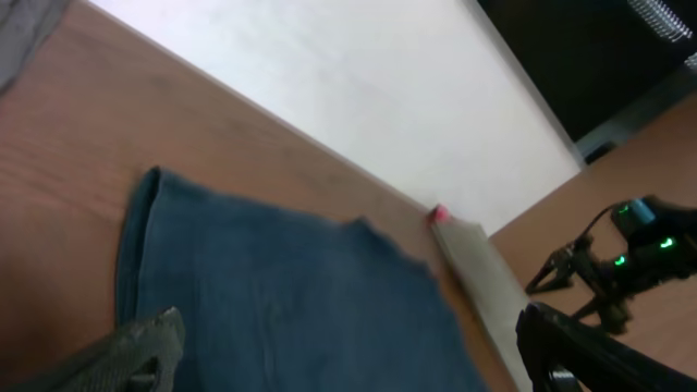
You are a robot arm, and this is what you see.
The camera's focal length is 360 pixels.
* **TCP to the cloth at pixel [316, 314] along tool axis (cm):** 21.3
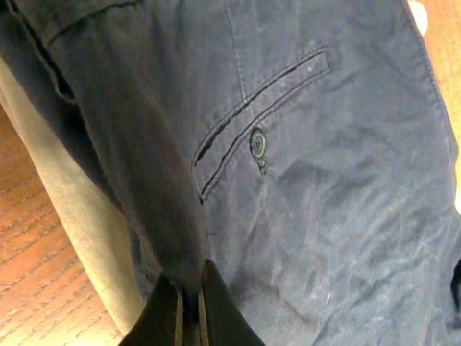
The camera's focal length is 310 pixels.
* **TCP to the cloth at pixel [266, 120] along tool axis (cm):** 10.6
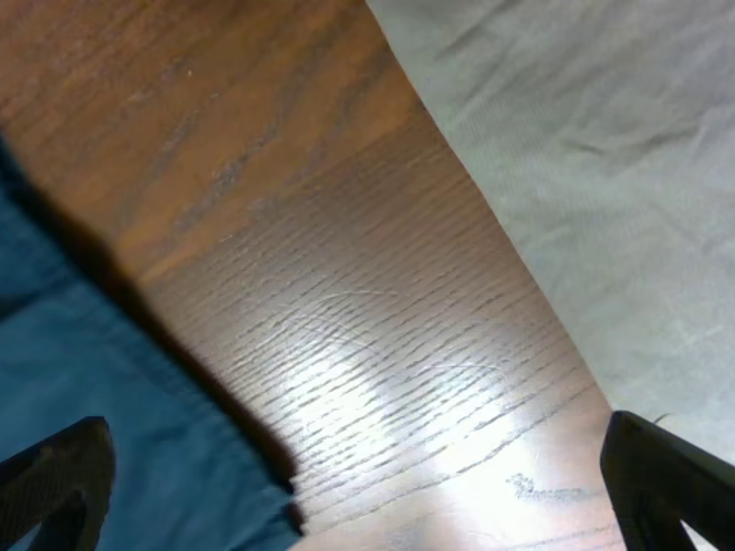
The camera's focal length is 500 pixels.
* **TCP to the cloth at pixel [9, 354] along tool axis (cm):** 12.5
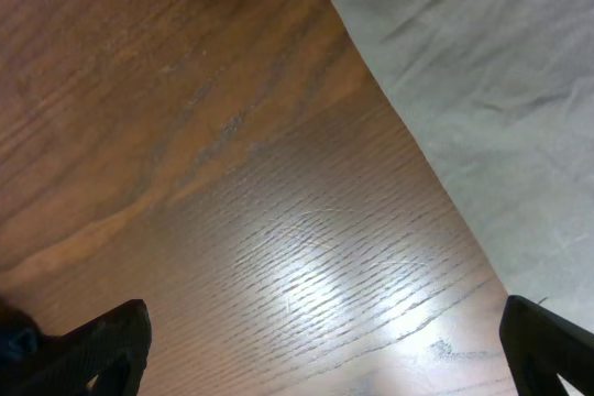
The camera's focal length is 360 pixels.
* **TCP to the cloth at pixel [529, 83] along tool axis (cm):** 13.0
